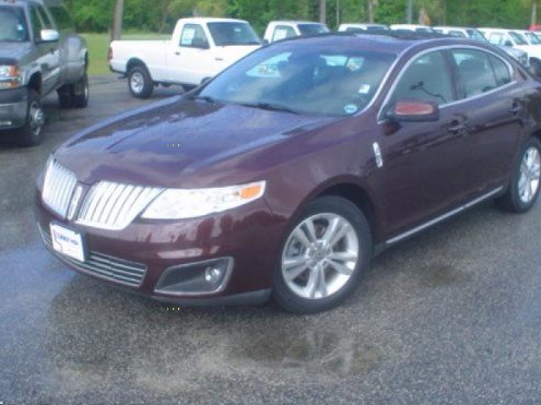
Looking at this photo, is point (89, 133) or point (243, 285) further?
point (89, 133)

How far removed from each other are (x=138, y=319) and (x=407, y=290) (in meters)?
1.74

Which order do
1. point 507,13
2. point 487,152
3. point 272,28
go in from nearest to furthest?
point 487,152 < point 272,28 < point 507,13

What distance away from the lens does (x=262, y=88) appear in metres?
5.57

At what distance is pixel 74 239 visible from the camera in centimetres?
441

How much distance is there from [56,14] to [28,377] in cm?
1129

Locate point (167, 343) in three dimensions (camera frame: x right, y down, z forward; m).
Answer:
(-0.56, 0.77, 4.26)

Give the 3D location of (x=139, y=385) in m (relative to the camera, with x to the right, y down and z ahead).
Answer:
(-0.64, 0.90, 3.80)

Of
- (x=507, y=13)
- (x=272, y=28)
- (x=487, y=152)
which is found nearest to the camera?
(x=487, y=152)

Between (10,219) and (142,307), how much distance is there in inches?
95.5

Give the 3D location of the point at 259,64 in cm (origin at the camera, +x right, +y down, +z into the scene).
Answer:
(-8, -107, 593)

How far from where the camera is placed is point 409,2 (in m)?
30.8

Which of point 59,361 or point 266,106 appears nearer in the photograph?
point 59,361

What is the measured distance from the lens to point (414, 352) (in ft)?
13.6

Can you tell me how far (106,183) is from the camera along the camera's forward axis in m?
4.34

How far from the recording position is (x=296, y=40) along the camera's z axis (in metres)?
6.09

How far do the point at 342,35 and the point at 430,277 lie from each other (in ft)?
6.64

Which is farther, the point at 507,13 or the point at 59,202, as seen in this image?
the point at 507,13

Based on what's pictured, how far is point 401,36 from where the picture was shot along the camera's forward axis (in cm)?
590

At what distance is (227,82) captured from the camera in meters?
5.93

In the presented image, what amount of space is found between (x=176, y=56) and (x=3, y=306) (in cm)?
1145

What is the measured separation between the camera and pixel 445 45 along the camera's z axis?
19.1 feet

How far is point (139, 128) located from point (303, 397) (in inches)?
86.1
